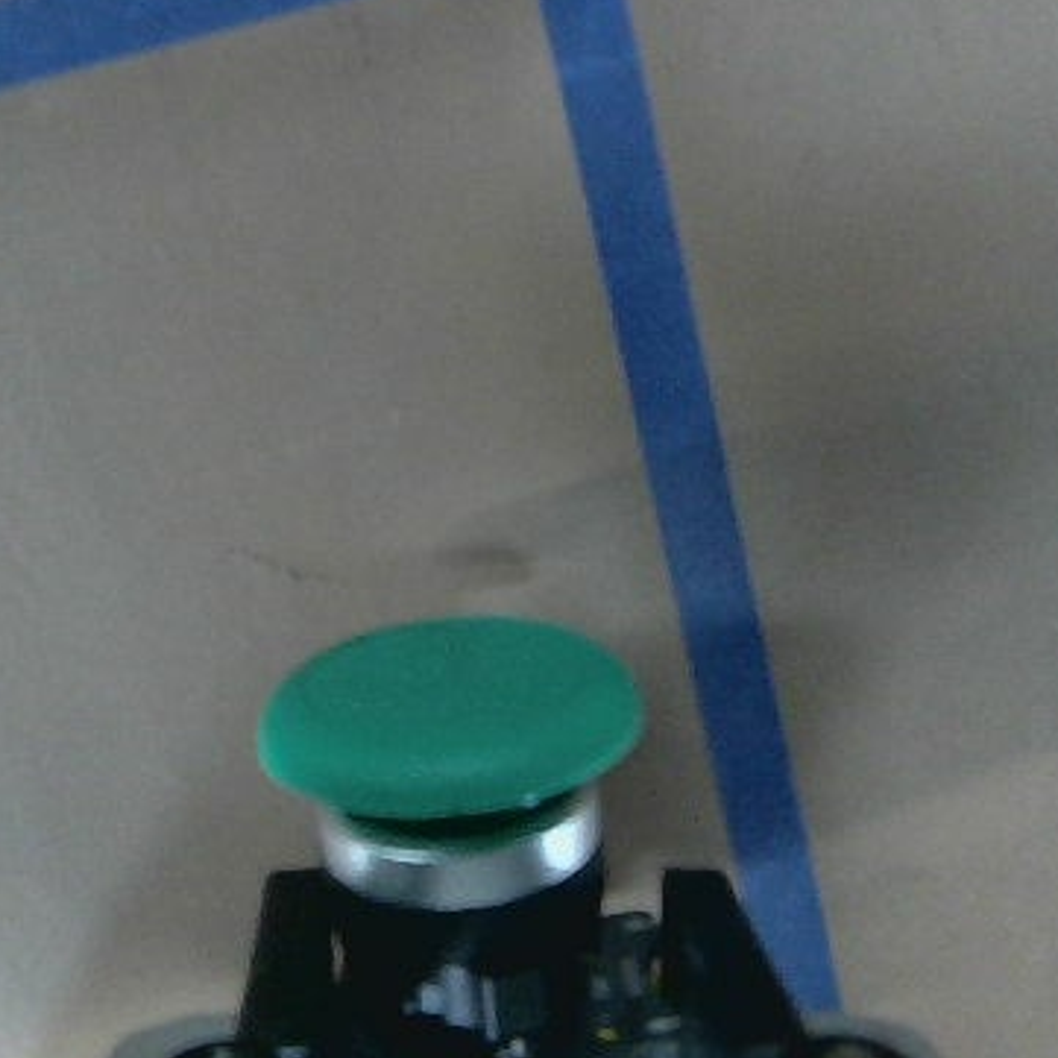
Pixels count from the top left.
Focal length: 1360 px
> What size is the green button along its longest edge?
Maybe 0.043 m.
